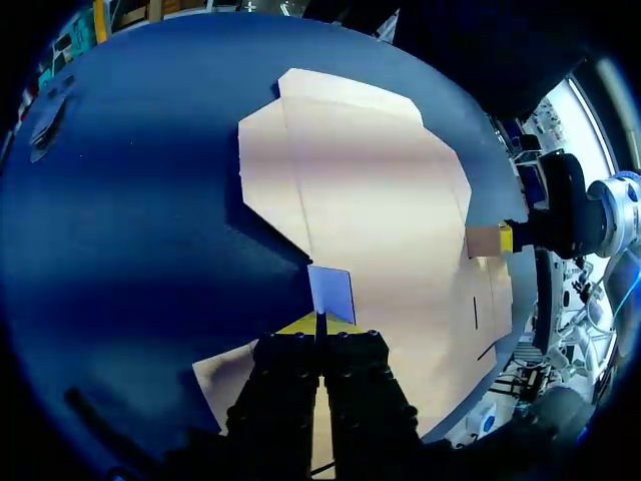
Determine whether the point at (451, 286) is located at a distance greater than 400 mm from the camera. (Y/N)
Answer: N
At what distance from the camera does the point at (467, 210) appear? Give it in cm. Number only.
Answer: 21.5
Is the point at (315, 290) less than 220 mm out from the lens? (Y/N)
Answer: Y
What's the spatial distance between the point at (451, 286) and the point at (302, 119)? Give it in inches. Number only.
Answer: 8.0
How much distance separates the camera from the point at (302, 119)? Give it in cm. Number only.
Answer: 14.9
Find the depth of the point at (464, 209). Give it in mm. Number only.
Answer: 212
